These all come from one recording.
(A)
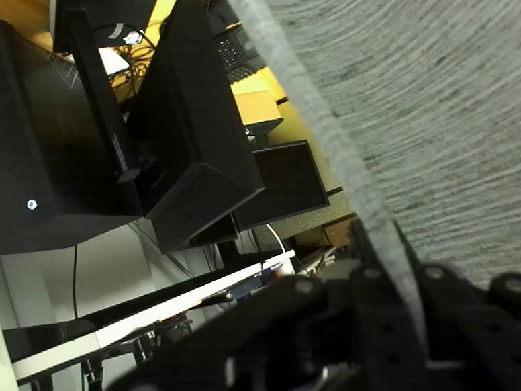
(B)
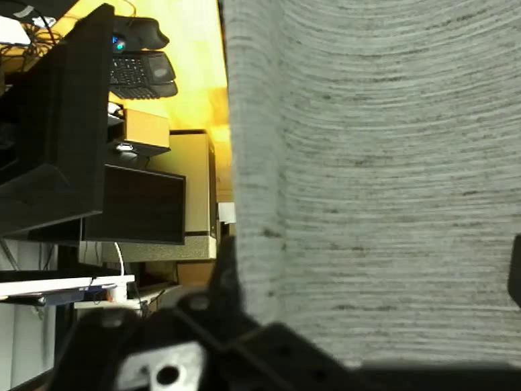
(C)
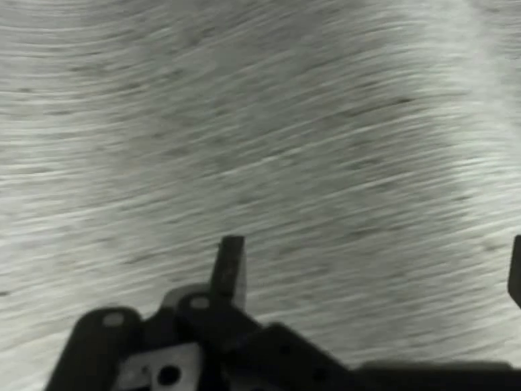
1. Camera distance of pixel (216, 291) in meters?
Around 0.12 m
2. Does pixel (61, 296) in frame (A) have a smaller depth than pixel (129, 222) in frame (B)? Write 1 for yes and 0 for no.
1
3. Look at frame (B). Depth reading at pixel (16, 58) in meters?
Around 1.44 m
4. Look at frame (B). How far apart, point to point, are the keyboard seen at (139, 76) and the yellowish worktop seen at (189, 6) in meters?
Around 0.42 m
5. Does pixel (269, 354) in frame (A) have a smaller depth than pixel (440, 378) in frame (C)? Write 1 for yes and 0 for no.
0
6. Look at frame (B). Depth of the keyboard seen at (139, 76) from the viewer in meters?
Around 1.67 m
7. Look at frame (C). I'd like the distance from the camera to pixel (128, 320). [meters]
Around 0.11 m
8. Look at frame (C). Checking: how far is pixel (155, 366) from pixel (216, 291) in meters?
Around 0.02 m
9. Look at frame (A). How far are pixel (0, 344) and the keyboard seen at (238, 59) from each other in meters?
Around 1.12 m
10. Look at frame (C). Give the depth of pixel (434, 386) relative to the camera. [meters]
Around 0.09 m
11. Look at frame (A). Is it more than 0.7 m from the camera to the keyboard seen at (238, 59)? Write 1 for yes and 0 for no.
1
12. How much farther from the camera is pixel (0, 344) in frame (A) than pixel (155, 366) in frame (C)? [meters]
0.74 m
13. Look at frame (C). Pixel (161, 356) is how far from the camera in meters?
Around 0.11 m
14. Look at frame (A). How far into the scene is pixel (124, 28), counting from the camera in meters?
Around 1.14 m
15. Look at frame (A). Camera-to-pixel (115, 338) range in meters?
Around 0.90 m
